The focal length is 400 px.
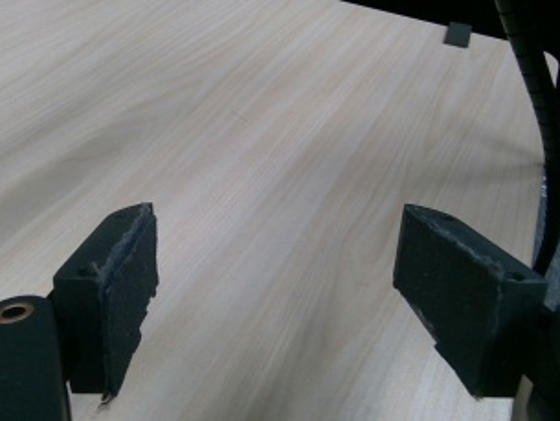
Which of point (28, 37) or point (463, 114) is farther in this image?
point (28, 37)

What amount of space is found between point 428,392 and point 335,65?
0.829 feet

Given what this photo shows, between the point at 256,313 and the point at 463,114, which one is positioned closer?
the point at 256,313

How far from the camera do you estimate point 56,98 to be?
0.271 m

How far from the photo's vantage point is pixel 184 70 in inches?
12.05

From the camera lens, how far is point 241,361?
163mm

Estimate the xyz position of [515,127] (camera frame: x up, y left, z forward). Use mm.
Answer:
(57, -160, 288)

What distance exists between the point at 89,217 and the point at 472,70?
1.028ft

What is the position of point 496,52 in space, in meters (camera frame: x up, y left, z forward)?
(0.137, -0.187, 0.362)

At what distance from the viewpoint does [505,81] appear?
329 mm

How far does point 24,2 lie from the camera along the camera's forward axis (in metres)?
0.372

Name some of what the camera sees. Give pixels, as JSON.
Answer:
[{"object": "black cable", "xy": [551, 129]}]

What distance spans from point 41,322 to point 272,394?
4.52 inches

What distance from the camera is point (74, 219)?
202mm

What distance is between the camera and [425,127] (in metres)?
0.280

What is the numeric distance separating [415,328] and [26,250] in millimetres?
187

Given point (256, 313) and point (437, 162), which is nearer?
point (256, 313)

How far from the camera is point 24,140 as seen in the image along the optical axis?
0.785ft
